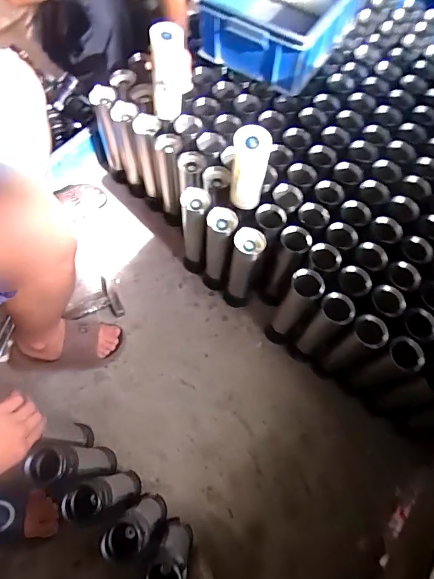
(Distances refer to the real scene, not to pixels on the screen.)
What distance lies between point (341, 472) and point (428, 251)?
0.541 m

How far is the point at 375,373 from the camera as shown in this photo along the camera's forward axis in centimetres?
82.5

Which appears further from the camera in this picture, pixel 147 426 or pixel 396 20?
pixel 396 20

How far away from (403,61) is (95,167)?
964mm

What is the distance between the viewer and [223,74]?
1041 mm

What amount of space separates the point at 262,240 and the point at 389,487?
2.118ft

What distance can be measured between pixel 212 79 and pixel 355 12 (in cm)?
51.9

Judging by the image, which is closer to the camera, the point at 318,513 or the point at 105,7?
the point at 318,513

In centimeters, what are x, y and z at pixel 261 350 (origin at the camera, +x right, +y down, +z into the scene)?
(12.1, 16.4, 102.7)

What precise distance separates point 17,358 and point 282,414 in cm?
69.4

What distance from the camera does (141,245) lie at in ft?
3.749

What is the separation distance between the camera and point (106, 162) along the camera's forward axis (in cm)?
122.3

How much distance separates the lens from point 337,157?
0.919 meters

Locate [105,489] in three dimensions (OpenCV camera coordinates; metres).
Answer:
(-0.186, 0.332, 0.634)

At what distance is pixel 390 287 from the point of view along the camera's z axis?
77.0cm

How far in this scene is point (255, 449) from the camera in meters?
0.894

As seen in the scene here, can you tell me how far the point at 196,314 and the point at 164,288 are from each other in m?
0.121

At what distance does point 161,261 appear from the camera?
43.98 inches

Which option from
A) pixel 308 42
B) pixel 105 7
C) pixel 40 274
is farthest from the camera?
pixel 105 7

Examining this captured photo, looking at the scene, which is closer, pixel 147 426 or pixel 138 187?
pixel 147 426

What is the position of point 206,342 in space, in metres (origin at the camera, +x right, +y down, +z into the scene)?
(-0.027, 0.143, 1.027)

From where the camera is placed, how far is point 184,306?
1056mm

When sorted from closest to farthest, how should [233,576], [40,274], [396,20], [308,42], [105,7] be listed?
[40,274] < [233,576] < [308,42] < [105,7] < [396,20]
